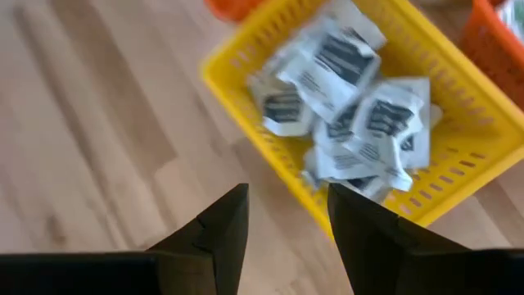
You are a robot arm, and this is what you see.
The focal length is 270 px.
Q: how far should the hand go to the side and up or down to be in front of the orange basket seen at (492, 46)
Answer in a sentence.
A: Depth aside, aligning with the orange basket seen at (492, 46) needs a move of 0.113 meters to the right and 0.057 meters up.
Q: Should the hand be moved left or right to match up with the white packet seen at (386, 121)? Answer in a sentence.
A: To center on the white packet seen at (386, 121), the arm must translate right.
Q: how far forward along the gripper's pointing direction is the orange basket seen at (492, 46) relative to the finger tips
Answer in a sentence.
A: Looking down the gripper's axis, the fingertips are behind the orange basket seen at (492, 46) by 0.058 meters.
